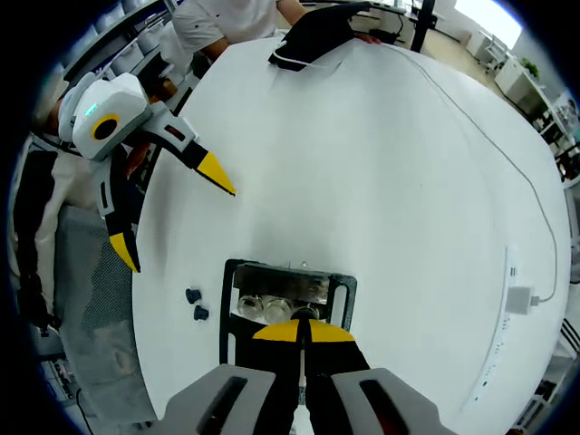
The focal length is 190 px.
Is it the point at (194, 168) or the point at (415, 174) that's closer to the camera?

The point at (194, 168).

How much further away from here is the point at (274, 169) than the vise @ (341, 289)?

3.4 centimetres.

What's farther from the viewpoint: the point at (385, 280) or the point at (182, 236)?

The point at (182, 236).

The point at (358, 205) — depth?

19.7 centimetres.

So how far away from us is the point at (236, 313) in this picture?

14.2 centimetres.

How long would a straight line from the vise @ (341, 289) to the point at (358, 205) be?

8.9 centimetres.

